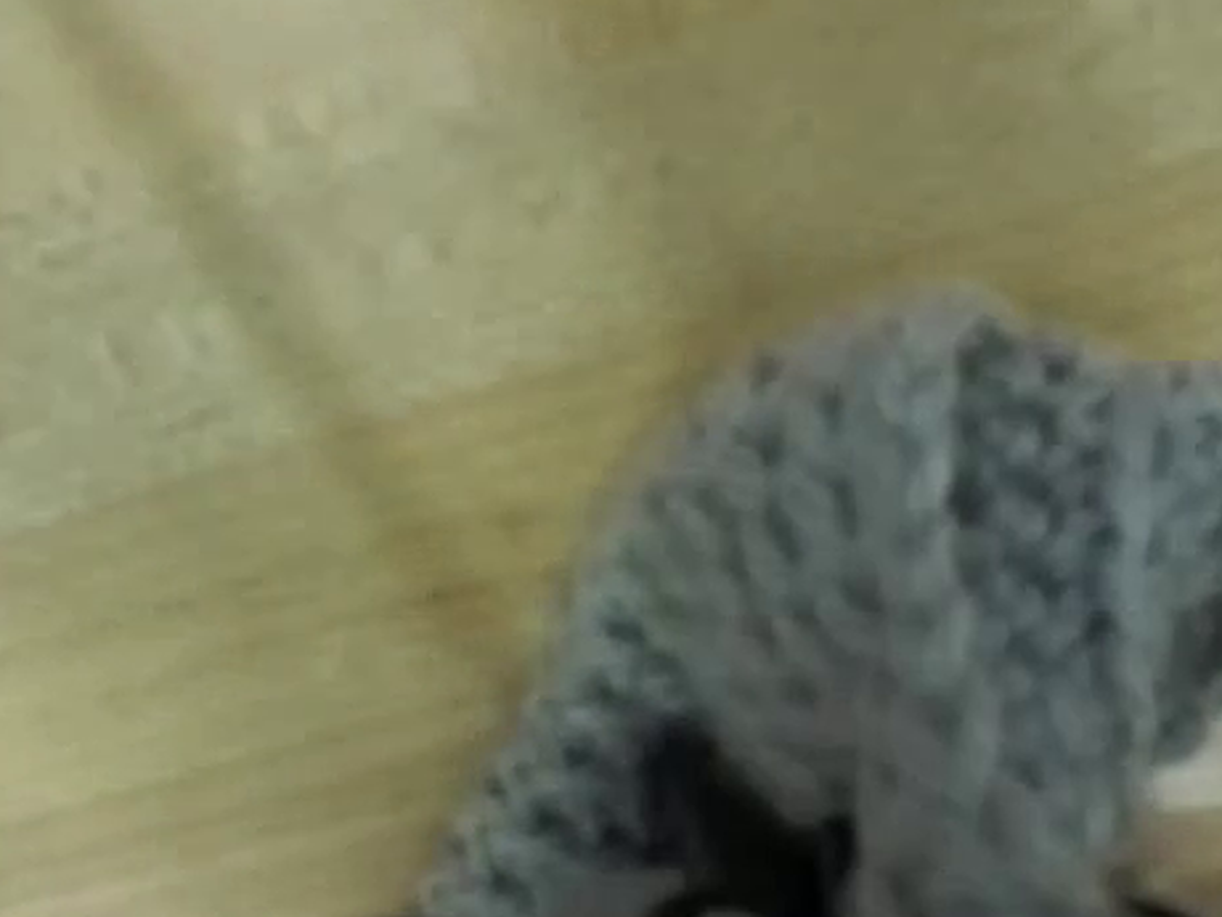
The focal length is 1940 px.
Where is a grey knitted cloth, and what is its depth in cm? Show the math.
Pixel: (963, 539)
Opposite edges: (578, 577), (1134, 815)
Apparent span = √((1134 - 578)² + (815 - 577)²) = 605 px
Physical span ≈ 4.5 cm
Depth = focal length · physical span / apparent span = 1940 · 4.5 / 605 = 14.4 cm
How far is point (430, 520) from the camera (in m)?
0.160
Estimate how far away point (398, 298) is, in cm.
15.1
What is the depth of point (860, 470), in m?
0.133
